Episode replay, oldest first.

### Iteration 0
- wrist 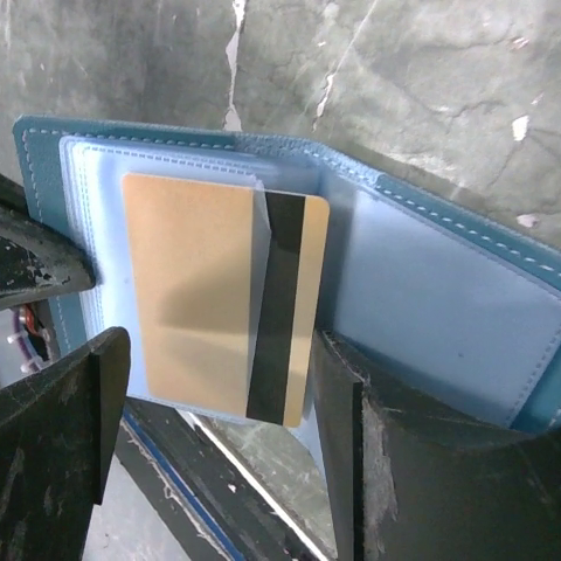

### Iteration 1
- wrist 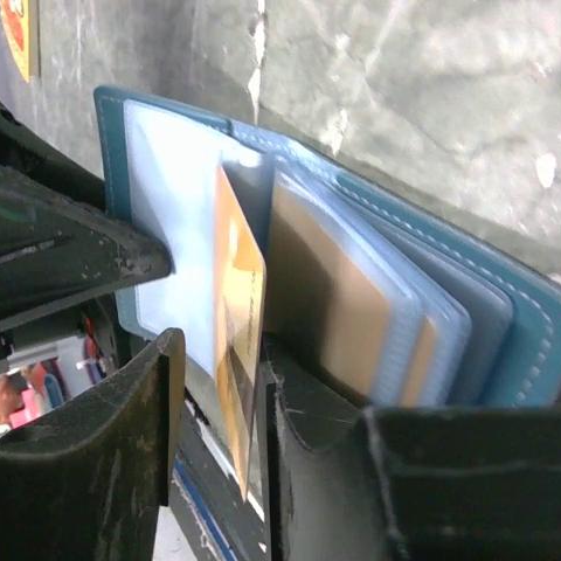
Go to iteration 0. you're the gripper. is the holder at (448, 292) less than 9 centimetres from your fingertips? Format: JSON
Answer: {"estimate": true}
